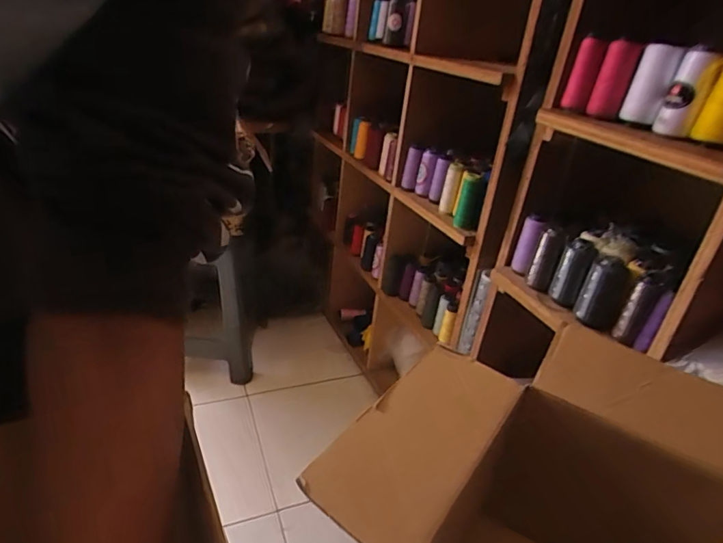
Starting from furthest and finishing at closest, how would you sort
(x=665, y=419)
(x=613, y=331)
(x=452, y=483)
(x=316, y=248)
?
1. (x=316, y=248)
2. (x=613, y=331)
3. (x=665, y=419)
4. (x=452, y=483)

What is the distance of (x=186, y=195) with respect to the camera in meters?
0.217

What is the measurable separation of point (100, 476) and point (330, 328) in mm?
1487

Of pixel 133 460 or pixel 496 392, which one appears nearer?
pixel 133 460

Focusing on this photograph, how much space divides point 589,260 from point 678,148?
201 mm

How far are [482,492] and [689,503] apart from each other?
229mm

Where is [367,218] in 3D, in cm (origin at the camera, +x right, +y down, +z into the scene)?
(1.8, -16.0, 142.0)

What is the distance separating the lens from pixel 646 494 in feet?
1.719

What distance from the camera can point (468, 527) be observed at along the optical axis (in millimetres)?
626

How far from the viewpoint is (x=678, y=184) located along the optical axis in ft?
1.891

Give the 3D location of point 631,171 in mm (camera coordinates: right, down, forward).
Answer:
(399, -147, 695)

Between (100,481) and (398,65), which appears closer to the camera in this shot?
(100,481)

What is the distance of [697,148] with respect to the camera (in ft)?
1.798

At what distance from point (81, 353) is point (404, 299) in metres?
1.113

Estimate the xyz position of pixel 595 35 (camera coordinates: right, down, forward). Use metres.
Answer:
(0.331, -0.334, 0.664)

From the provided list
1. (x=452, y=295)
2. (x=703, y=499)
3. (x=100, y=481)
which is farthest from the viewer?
(x=452, y=295)

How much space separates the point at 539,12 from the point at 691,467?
66.9 cm

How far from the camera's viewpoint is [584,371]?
25.97 inches

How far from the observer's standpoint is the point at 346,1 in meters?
1.333

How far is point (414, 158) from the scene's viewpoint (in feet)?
3.758

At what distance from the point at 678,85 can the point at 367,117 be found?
34.54 inches

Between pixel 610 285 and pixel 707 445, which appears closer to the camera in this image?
pixel 707 445

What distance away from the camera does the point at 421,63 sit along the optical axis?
103.3 centimetres
